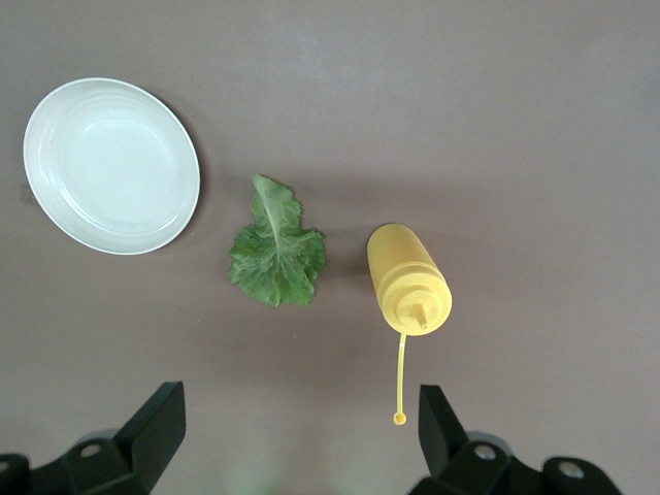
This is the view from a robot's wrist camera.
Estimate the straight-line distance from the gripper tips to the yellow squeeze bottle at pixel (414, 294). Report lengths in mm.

191

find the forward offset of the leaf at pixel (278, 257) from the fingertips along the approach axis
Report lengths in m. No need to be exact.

0.33

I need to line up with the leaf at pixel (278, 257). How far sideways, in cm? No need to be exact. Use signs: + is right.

-5

